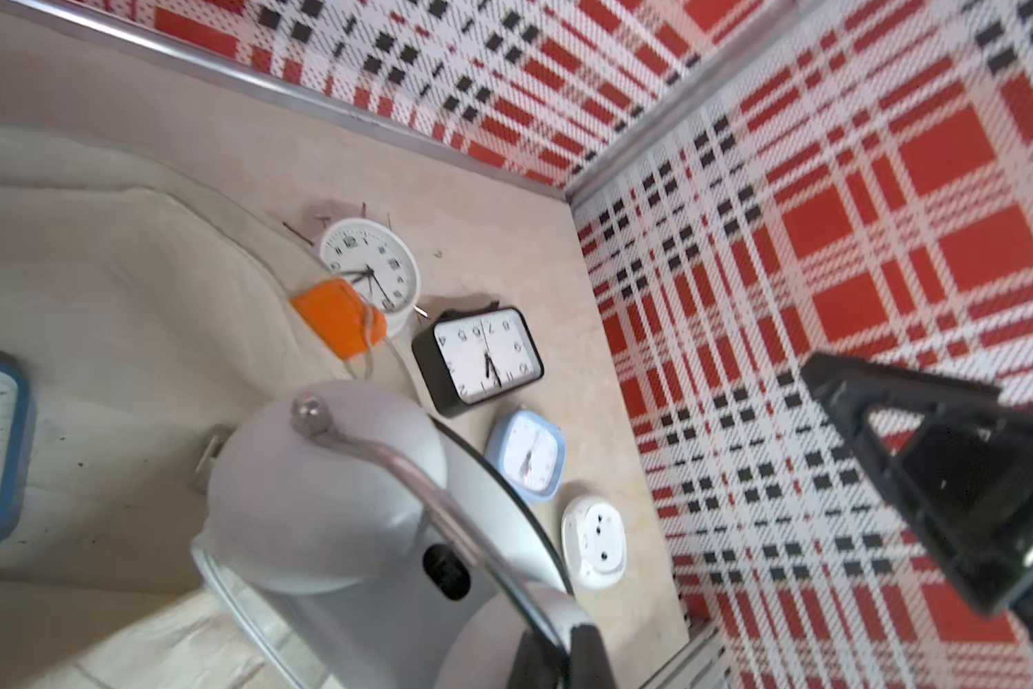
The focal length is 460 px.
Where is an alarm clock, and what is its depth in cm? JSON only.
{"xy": [475, 351], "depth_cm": 54.0}
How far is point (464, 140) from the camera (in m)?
0.69
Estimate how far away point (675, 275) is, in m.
0.76
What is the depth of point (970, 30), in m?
0.49
